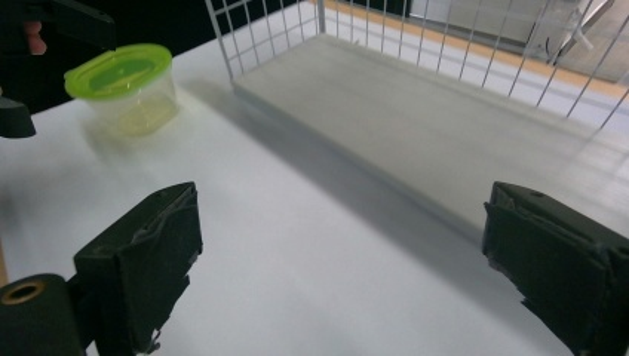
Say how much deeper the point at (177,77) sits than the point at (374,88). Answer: 91 millimeters
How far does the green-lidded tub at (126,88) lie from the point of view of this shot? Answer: 309 millimeters
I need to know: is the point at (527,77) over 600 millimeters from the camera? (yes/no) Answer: No
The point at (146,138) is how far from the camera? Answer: 346 millimeters
